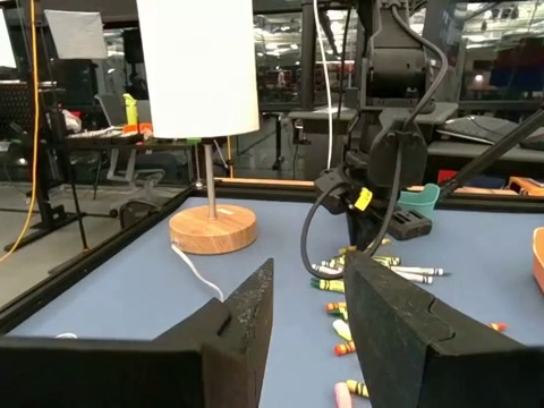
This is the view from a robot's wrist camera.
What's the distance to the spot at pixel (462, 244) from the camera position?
Around 0.564 meters.
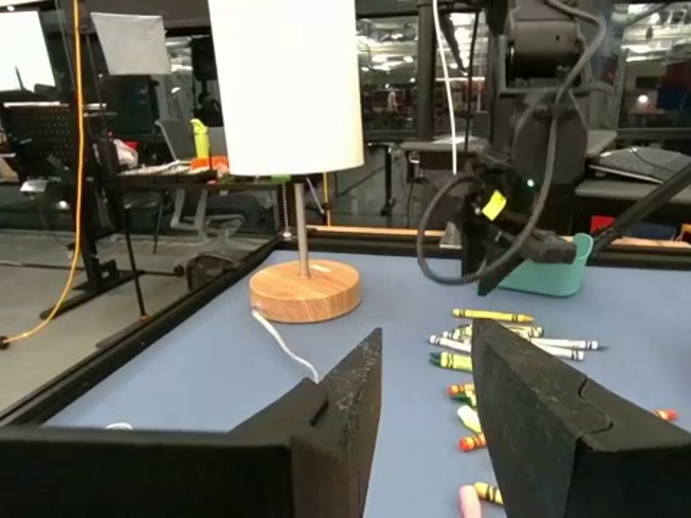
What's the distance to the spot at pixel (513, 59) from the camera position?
Around 0.414 meters.
